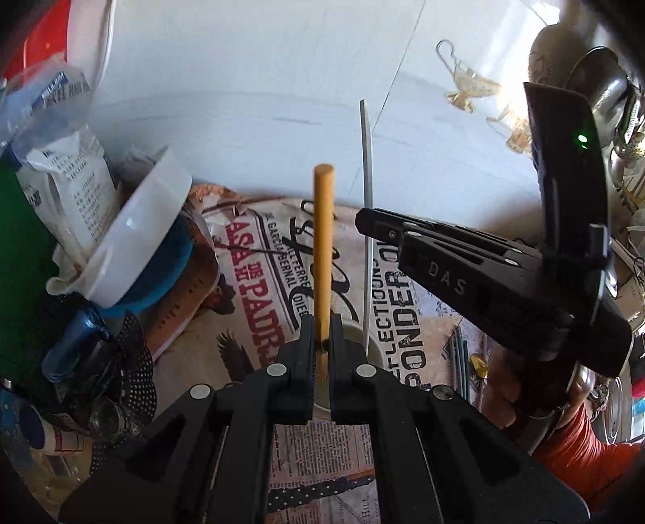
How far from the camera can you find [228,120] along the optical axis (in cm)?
24.8

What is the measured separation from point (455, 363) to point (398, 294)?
14.3 cm

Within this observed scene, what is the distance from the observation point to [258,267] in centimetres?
33.4

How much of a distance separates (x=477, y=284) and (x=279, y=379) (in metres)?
0.08

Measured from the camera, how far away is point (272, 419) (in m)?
0.07

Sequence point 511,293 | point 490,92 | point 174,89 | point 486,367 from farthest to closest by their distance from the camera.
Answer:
point 486,367 > point 490,92 > point 174,89 > point 511,293

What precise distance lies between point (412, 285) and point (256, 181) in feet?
0.94

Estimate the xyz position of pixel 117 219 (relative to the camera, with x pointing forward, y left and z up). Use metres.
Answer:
(0.135, 0.152, 0.030)

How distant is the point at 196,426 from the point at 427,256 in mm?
103

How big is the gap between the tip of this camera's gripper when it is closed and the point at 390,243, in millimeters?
64

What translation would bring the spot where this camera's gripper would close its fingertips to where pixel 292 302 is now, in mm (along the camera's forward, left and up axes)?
(187, 40, -20)

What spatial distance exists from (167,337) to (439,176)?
0.43 metres

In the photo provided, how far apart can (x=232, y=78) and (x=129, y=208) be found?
0.18 meters

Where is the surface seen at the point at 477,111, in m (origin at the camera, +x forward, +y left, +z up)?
(0.245, -0.210, 0.203)

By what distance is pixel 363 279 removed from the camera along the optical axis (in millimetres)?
364

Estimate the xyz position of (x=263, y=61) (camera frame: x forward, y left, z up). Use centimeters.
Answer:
(19.5, 6.3, 20.9)

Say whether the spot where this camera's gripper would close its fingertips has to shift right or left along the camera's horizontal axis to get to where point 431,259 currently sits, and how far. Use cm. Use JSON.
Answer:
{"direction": "right", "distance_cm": 4.5}

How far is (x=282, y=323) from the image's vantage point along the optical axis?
0.30 meters

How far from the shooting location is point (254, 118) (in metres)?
0.25

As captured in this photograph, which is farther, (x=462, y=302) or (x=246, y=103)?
(x=246, y=103)

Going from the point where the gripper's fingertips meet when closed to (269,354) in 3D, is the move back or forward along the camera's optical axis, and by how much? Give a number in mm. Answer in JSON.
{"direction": "forward", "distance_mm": 141}

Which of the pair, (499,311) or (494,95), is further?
(494,95)

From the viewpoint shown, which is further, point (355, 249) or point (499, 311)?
point (355, 249)

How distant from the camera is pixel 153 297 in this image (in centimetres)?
21.9

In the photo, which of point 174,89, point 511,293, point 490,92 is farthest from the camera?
point 490,92

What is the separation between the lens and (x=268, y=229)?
0.37 meters

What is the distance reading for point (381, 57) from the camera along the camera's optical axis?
0.20 metres
